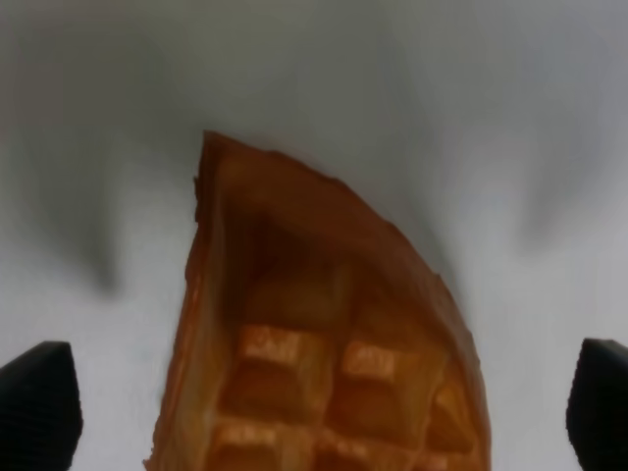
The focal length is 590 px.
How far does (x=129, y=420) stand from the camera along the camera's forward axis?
0.155m

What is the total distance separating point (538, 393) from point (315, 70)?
0.375ft

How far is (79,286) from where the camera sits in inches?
5.65

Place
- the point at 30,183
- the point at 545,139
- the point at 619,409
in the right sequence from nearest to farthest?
1. the point at 619,409
2. the point at 30,183
3. the point at 545,139

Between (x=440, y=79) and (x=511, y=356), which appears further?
(x=511, y=356)

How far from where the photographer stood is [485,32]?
14.5 centimetres

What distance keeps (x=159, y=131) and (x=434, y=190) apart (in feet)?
0.229

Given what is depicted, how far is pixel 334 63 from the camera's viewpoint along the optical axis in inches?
5.52

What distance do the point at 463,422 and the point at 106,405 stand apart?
0.089m

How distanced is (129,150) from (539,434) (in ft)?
0.470

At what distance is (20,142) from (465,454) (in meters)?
0.121

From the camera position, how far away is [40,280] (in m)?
0.141

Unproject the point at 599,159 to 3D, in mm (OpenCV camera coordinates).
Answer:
(77, -21, 160)

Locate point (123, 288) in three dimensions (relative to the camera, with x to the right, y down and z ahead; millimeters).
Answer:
(-46, 12, 145)

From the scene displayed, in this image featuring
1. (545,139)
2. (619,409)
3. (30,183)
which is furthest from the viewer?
(545,139)

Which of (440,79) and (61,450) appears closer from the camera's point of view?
(61,450)

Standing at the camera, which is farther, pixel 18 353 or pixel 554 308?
pixel 554 308

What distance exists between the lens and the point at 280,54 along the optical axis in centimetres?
13.7

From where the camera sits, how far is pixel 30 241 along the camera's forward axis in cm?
13.9

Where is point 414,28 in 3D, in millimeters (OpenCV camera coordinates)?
(24, -50, 142)

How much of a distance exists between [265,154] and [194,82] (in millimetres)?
23

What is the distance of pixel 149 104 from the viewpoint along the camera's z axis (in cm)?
13.5

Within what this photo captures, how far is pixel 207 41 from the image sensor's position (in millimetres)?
134
